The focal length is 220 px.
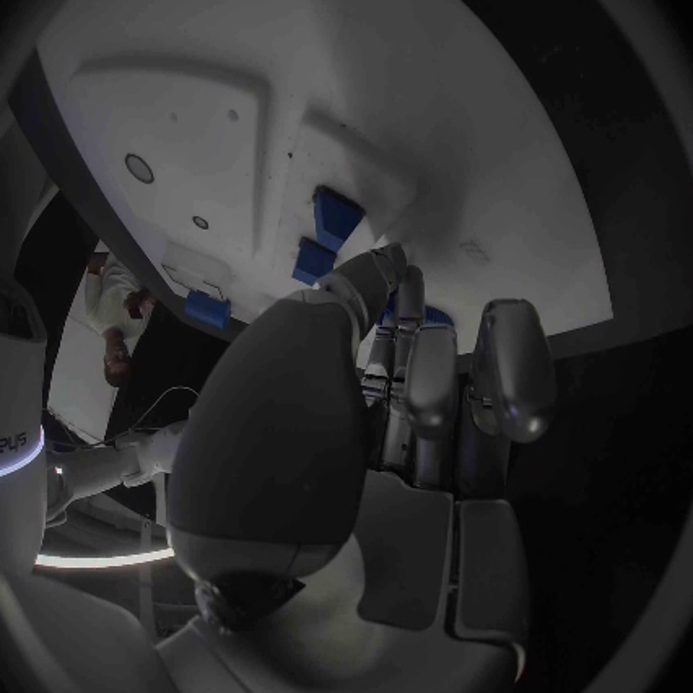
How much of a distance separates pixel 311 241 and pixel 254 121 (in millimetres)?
59

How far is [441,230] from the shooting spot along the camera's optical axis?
0.090 metres

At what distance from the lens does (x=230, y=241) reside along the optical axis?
12.7cm

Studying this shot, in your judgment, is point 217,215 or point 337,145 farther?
point 217,215

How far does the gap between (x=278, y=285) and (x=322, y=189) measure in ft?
0.383

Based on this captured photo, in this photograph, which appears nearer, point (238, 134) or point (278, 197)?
point (238, 134)

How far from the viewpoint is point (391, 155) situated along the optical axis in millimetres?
67

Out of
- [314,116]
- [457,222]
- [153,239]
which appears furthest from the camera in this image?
[153,239]

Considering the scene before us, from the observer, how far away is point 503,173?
0.057 metres

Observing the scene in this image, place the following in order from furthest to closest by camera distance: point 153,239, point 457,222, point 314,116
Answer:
1. point 153,239
2. point 457,222
3. point 314,116

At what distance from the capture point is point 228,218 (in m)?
0.106

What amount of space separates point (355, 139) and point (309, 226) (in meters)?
0.044

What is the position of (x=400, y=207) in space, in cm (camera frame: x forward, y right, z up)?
(7.8, 2.2, 4.4)

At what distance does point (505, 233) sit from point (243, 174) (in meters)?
0.117

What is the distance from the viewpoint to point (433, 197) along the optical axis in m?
0.077

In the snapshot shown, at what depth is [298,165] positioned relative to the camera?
0.070m

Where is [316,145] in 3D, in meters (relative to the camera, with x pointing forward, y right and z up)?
(0.062, -0.010, 0.055)

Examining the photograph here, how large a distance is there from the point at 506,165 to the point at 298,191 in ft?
0.265

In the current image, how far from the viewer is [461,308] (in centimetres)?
13.7

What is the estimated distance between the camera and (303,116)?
0.061 metres

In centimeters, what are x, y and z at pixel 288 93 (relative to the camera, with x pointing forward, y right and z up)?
(5.3, -1.9, 6.8)

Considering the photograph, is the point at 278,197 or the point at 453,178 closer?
the point at 453,178

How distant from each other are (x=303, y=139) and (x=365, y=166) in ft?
0.074
